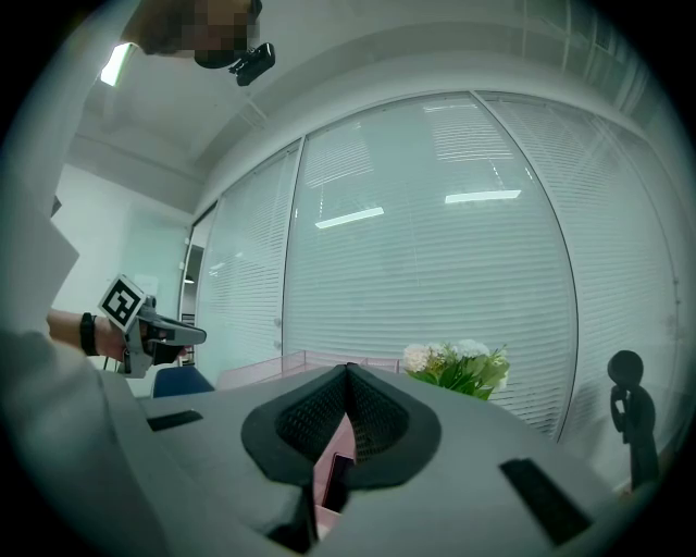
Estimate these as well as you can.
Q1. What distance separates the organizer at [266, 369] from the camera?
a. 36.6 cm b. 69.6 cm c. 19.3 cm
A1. a

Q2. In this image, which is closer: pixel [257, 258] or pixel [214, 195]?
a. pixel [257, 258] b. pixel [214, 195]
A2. a

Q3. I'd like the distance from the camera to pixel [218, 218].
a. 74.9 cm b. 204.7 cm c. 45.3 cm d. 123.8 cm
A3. d

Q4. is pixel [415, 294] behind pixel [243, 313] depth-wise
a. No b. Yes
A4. a

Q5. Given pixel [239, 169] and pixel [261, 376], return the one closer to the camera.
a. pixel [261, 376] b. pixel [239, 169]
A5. a

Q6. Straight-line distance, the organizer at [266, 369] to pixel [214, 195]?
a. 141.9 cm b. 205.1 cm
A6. b

